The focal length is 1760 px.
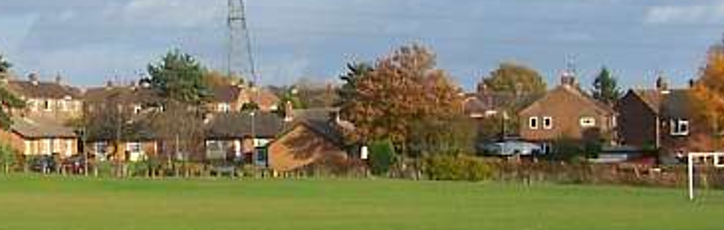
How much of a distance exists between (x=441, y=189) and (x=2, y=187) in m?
16.2

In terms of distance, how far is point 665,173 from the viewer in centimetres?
7907

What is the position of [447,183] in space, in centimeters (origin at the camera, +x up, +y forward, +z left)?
(-290, 7474, -361)

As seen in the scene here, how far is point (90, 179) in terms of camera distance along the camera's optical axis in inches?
2902

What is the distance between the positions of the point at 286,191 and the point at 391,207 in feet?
47.2

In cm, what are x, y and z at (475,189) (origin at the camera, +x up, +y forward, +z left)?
(-279, 6611, -424)

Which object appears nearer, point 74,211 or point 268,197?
point 74,211

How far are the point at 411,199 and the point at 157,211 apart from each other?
12.8 metres

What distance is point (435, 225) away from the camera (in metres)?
35.5

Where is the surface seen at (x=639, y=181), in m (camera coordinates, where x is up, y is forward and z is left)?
(-2.89, 76.72, -12.09)

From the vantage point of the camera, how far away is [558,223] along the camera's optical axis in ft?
120

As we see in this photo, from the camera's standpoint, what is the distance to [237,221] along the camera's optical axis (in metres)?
37.2

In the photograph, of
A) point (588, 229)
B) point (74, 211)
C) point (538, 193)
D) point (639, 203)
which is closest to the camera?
point (588, 229)

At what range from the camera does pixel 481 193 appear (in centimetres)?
6083

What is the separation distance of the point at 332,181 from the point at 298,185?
23.7 ft

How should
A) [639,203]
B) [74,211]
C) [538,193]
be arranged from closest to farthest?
[74,211], [639,203], [538,193]

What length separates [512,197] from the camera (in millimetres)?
56384

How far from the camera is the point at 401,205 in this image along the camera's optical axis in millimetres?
48672

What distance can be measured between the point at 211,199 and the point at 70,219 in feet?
48.0

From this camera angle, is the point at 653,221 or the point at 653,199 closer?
the point at 653,221

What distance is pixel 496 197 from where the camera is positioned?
56.3 metres

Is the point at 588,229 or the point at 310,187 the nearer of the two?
the point at 588,229

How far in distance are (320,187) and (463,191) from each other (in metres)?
5.91
